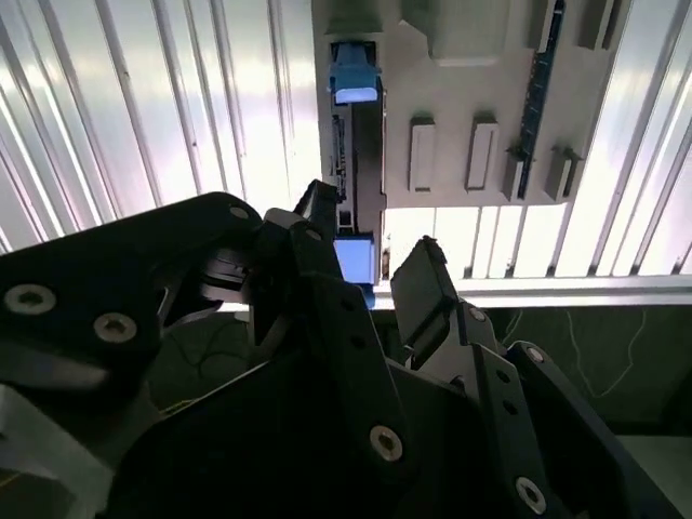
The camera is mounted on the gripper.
quick q: the surface at 138,29 farther from cam than the surface at 451,247?
Options: Yes | No
=> No
Is the surface at 228,292 less than 5.1 cm out from the lens?
Options: No | Yes
=> No
Is the camera more than 70 cm away from the surface at 604,300?
Options: No | Yes
=> No
Say whether the surface at 122,155 sits closer to the lens than the surface at 334,224 does.
Options: No | Yes
=> No
camera to the surface at 488,398 distance pls
Options: 36.6 cm | 8.3 cm | 17.4 cm
=> 8.3 cm
Measure the surface at 228,292 to the surface at 138,29, straight line.
Options: 28.8 cm | 43.6 cm
=> 28.8 cm
The surface at 604,300 and the surface at 122,155: distance?
Options: 23.6 cm | 47.0 cm
=> 47.0 cm
I'm wondering how far the surface at 451,247 is from the surface at 488,398.
Options: 97.2 cm | 32.6 cm | 56.3 cm
=> 32.6 cm
